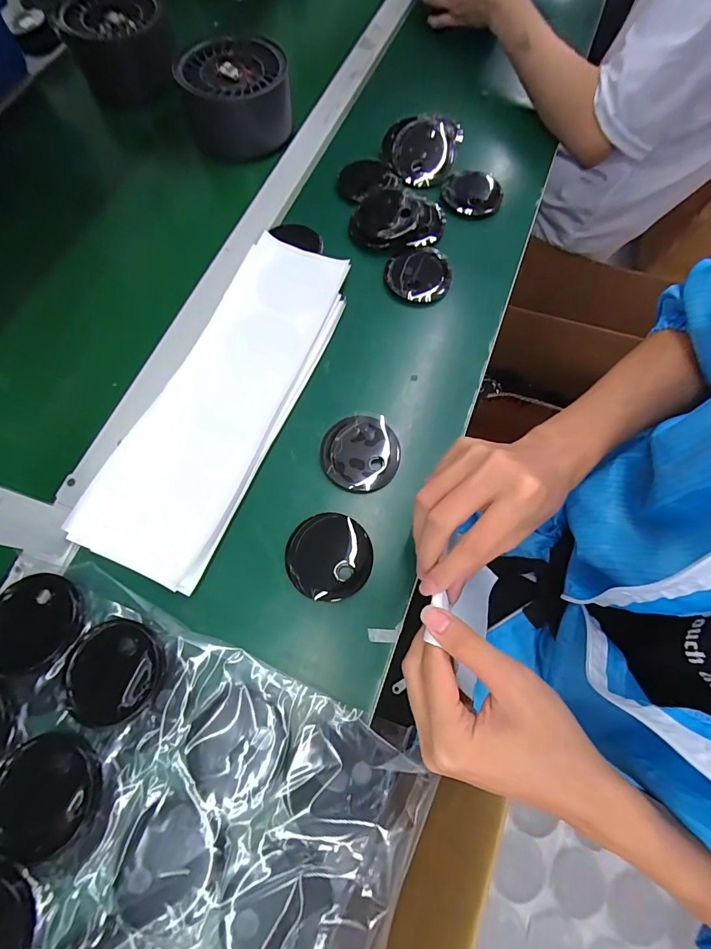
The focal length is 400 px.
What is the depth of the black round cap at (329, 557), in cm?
36.5
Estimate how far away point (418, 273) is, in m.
0.467
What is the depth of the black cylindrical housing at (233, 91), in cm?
53.1
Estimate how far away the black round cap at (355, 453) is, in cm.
39.7
